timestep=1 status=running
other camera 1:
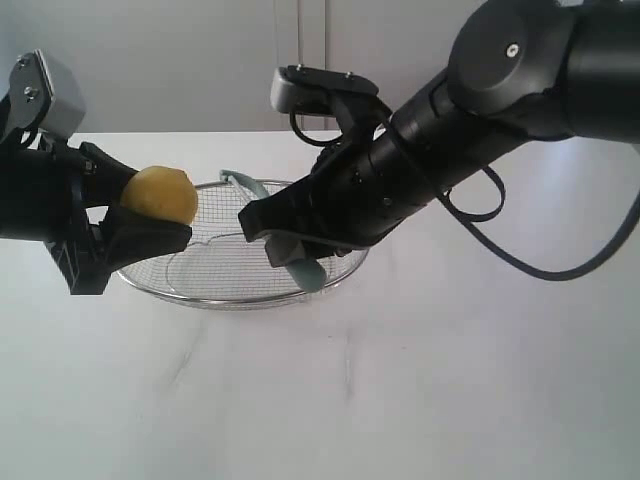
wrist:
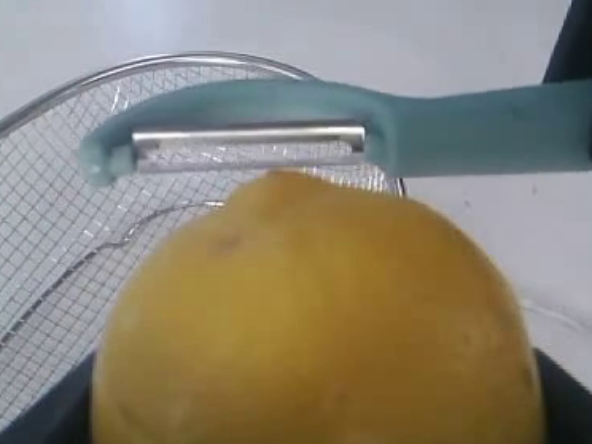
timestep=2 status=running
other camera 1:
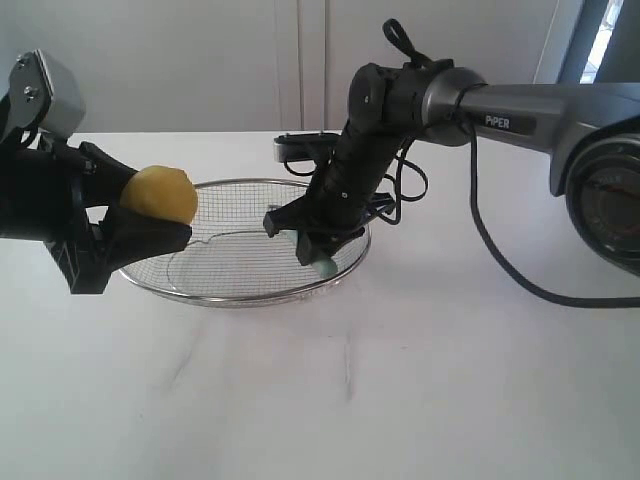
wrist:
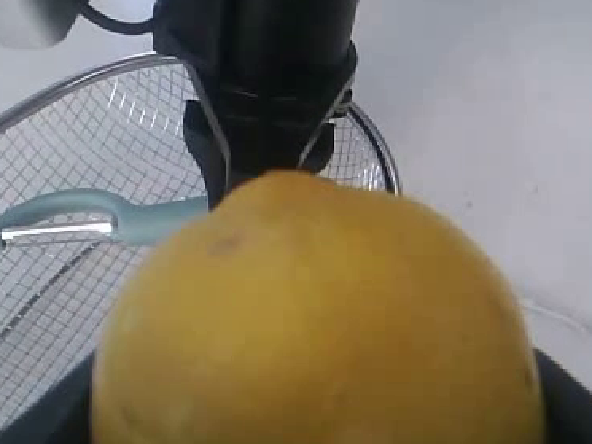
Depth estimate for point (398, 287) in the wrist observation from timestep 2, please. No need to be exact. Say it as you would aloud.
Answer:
Four inches
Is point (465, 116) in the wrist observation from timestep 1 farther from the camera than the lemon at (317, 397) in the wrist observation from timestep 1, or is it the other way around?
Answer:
Point (465, 116) in the wrist observation from timestep 1
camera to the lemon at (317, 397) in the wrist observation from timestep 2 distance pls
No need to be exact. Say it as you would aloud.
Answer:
Three inches
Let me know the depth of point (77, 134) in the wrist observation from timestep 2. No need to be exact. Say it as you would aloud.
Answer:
Fifteen inches
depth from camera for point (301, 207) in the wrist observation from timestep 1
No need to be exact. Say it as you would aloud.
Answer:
Four inches
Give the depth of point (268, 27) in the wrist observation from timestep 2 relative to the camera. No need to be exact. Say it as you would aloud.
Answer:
Ten inches
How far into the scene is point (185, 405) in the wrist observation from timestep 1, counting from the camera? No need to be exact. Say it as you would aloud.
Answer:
Three inches
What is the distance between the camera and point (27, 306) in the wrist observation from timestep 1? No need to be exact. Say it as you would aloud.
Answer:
Fifteen inches
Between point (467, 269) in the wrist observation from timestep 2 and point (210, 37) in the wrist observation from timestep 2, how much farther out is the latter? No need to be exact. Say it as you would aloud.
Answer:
Six inches
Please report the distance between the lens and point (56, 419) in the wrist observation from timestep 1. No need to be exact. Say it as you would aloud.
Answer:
Four inches
